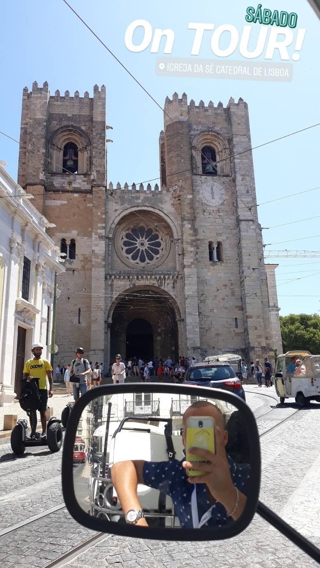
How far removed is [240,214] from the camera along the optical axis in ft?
93.4

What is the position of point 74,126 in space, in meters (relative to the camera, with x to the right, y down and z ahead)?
(-5.95, -10.89, 29.44)

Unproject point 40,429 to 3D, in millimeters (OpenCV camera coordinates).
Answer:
(-2298, 2792, 8156)

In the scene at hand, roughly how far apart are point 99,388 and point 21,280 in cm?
1468

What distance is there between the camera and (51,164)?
28609 millimetres

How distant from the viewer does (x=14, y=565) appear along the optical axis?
229 centimetres

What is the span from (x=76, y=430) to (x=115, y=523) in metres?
0.27

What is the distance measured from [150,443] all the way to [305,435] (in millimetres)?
5835

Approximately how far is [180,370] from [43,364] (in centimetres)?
1632

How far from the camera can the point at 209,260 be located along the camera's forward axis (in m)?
28.2

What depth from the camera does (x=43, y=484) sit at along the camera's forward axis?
13.5 ft

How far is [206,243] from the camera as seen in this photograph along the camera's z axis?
28375 millimetres

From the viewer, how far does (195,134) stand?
30.1m

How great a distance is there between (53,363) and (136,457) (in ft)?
77.1

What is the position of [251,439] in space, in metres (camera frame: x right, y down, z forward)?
(0.24, 0.41, 1.11)

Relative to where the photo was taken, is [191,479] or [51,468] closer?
[191,479]

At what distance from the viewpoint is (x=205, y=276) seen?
2778cm

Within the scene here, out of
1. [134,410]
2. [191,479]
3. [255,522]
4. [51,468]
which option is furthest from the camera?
[51,468]

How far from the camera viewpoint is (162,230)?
29047 mm

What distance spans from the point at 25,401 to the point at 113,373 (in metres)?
5.03

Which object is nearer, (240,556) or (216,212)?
(240,556)

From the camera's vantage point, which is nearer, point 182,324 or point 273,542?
point 273,542

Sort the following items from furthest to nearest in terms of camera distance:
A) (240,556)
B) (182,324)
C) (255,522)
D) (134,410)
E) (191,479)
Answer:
(182,324) > (255,522) > (240,556) > (134,410) > (191,479)
